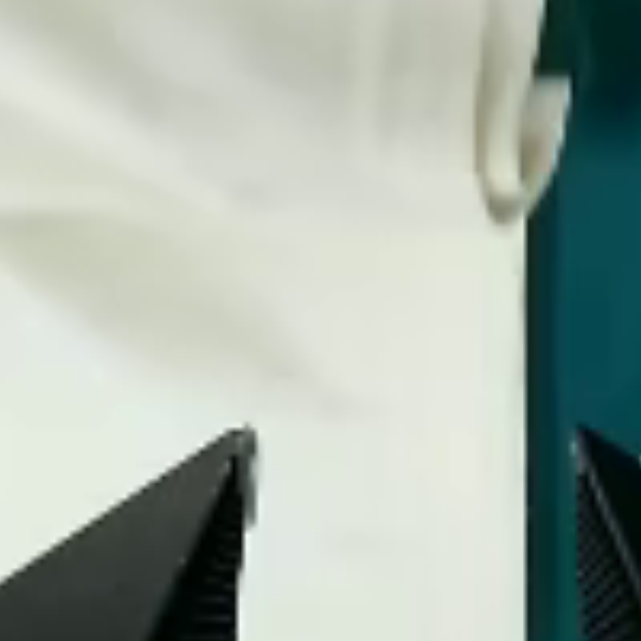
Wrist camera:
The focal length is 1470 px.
[request] Any idea how far pixel column 496, row 253 is from pixel column 221, row 394 (millimetres)? Just the number.
[reply] 61
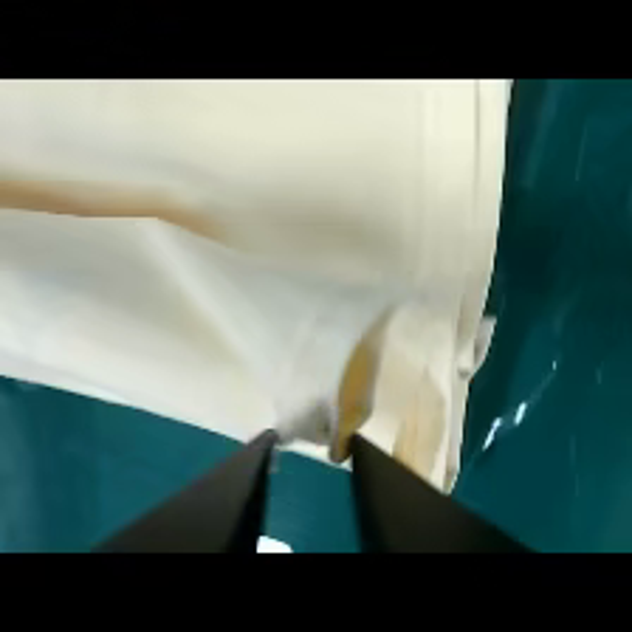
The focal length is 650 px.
[request] Any idea how far pixel column 509, row 348 is from pixel column 531, row 390 (millimetres)? Just the number.
[reply] 19
